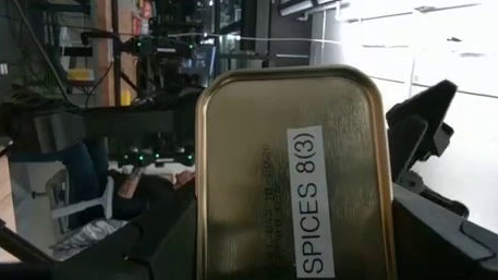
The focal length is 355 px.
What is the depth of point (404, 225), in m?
0.08
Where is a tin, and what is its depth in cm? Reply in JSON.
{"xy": [294, 197], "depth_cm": 8.8}
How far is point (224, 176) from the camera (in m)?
0.09
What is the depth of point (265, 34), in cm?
507.8
